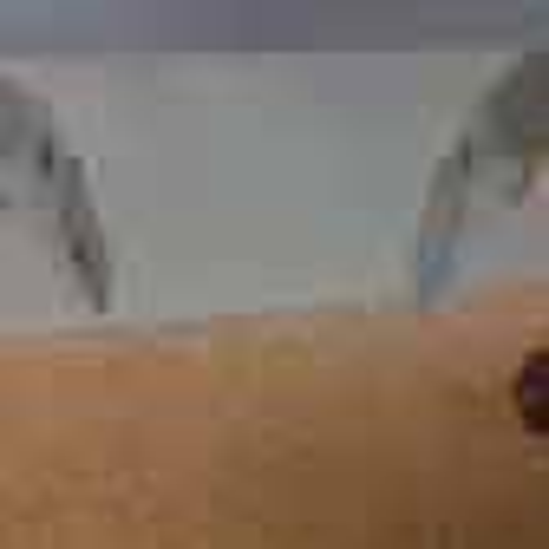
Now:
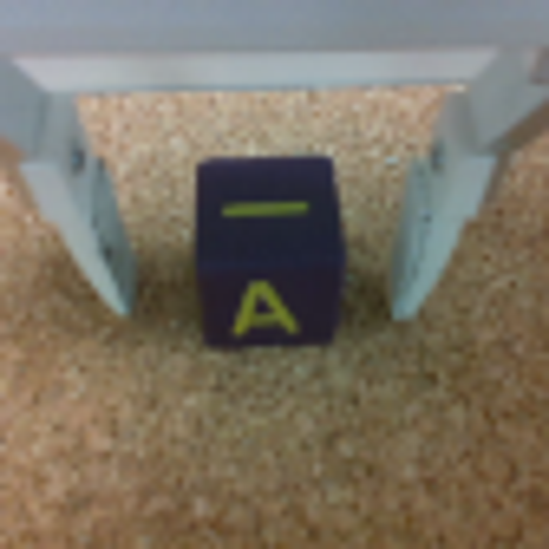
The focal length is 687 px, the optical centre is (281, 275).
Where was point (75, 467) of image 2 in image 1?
[502, 496]
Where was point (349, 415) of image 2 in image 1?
out of view
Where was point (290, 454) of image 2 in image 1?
out of view
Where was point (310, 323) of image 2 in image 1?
out of view
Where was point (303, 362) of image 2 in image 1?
out of view
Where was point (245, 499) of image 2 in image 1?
out of view
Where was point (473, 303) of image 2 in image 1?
out of view
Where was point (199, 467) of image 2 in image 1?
out of view
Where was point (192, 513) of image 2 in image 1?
out of view
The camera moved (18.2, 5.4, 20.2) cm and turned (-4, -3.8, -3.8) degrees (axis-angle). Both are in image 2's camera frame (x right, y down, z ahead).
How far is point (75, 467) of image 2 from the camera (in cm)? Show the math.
Same point in image 1: (502, 496)
Lens distortion: small
Corrected for the turn = (502, 496) rotated by (4, 3.8, 3.8) degrees = (534, 464)
Parallax in x = 534 - 75 = 459 px
Pixels from centre = 534 - 281 = 253 px
Depth = (focal length × move right - pixels from centre × move ahead) / parallax = (687 × 18.2 - 253 × 20.2) / 459 = (12503.4 - 5110.6) / 459 = 7392.8 / 459 = 16.1 cm
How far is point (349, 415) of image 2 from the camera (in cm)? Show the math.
Same point in image 1: out of view, so can't triangulate
Depth ≈ 17.1 cm
